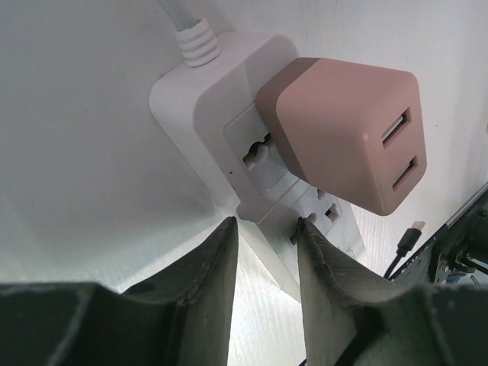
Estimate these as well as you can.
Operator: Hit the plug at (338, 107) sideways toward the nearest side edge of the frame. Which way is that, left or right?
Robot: Right.
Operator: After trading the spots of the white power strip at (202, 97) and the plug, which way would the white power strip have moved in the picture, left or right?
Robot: Right.
